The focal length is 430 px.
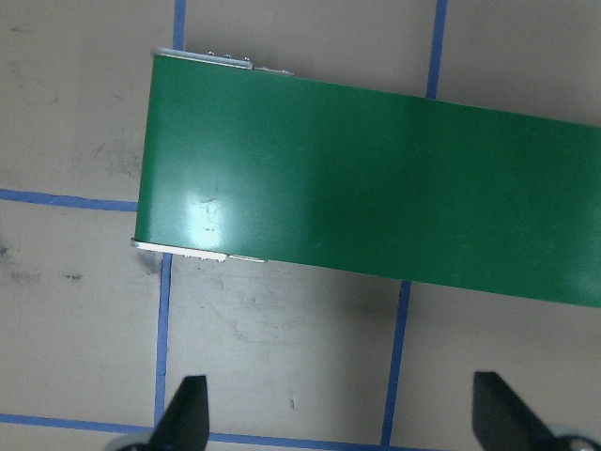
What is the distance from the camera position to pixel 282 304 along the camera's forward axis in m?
0.445

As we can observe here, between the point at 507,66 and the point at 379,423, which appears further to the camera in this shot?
the point at 379,423

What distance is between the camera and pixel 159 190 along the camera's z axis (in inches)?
14.10

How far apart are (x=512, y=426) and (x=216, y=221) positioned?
0.282 m

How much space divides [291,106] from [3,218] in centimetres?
31.3

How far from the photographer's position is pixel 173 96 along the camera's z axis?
13.78 inches

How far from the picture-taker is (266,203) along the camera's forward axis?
0.361 metres

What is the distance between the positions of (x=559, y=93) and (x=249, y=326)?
15.15 inches

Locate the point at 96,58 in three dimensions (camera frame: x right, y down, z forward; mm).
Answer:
(-199, -156, 412)

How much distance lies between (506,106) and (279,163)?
0.774 ft

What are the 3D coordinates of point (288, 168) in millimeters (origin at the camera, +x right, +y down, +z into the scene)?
(-14, -45, 358)

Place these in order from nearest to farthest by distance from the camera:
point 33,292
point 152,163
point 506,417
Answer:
point 506,417
point 152,163
point 33,292

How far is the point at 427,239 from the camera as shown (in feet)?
1.199

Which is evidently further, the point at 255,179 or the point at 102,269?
the point at 102,269

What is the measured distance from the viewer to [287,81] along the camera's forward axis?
0.351 metres

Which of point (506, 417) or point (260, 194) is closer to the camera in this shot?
point (506, 417)

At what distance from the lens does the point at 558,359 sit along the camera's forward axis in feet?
1.500

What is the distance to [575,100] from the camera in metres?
0.423

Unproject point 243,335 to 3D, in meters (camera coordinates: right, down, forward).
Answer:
(-0.064, 0.117, 0.449)

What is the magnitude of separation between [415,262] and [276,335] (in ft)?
0.559

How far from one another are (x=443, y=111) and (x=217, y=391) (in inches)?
13.90

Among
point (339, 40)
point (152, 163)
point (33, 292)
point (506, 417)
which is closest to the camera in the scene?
point (506, 417)

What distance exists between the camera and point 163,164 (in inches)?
14.02
